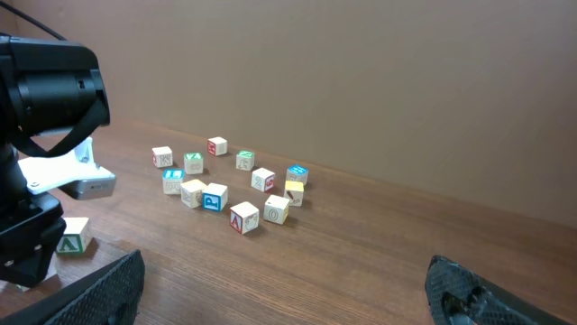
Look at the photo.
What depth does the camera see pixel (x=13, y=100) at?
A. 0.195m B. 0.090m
A

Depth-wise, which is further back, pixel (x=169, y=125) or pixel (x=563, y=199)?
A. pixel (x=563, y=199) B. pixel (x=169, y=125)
B

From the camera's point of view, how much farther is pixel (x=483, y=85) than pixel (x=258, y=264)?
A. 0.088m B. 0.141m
B

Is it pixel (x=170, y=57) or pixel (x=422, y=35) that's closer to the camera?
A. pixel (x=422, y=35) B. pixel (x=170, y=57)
A

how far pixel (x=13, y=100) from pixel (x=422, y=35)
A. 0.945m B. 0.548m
B

